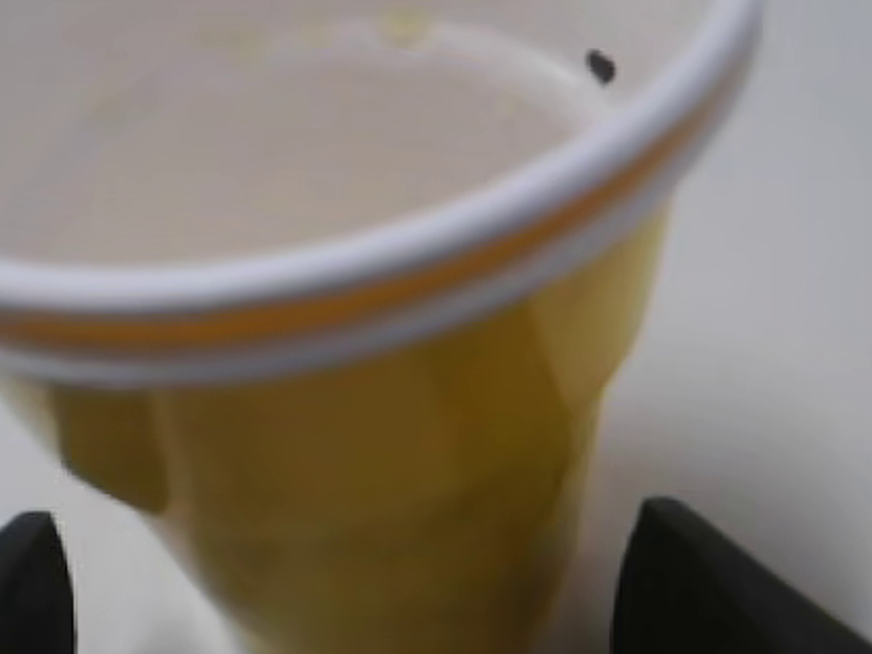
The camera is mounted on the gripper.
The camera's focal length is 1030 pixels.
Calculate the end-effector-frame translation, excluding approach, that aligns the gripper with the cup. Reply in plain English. 7 millimetres to the left and 46 millimetres up to line up with the cup.
